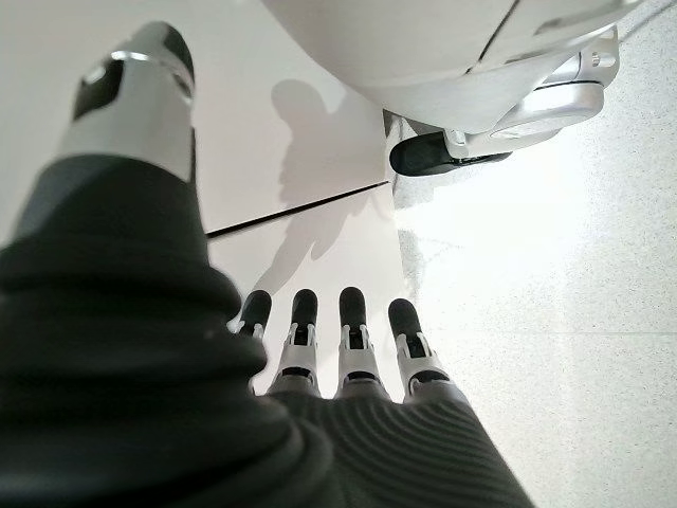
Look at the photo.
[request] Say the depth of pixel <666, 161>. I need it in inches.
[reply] 19.7
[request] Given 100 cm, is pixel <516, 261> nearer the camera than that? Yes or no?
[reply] Yes
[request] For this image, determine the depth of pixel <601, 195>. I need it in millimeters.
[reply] 539
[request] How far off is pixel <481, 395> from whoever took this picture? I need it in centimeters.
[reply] 65.0
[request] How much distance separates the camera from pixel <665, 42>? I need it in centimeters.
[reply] 48.1
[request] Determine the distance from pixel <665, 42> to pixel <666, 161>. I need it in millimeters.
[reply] 170
